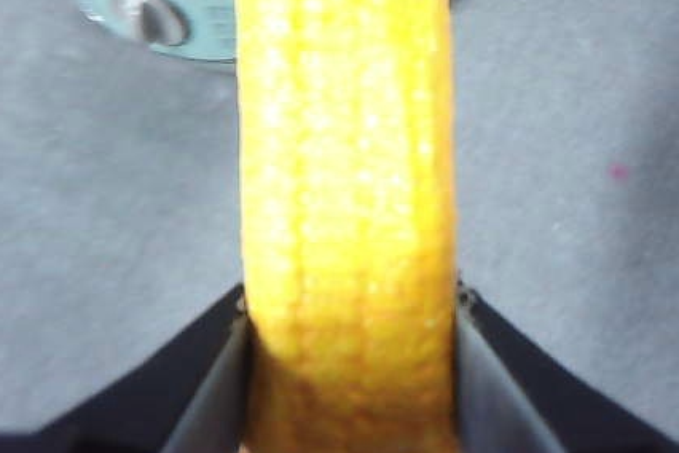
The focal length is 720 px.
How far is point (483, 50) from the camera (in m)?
0.418
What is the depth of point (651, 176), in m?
0.376
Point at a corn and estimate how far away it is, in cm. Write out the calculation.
Pixel: (345, 101)
Edges: (239, 162), (452, 160)
Size in the image = sqrt((452 - 239)**2 + (162 - 160)**2) = 213 px
Real size ~ 3.2 cm
Distance = focal length * real size / size in the image = 720 * 3.2 / 213 = 10.8 cm
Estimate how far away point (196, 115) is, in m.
0.425
